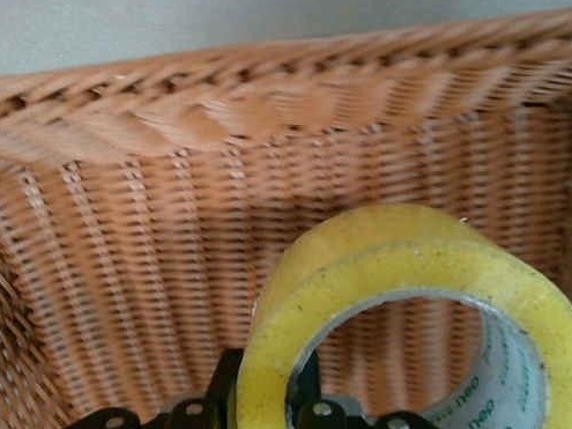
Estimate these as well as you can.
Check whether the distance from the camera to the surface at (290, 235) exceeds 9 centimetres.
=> Yes.
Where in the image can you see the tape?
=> (422, 333)
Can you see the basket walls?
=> Yes.
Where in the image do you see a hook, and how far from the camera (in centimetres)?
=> I can't find the hook in this picture.
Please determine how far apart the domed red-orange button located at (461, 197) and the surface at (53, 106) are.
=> This photo doesn't show any domed red-orange button.
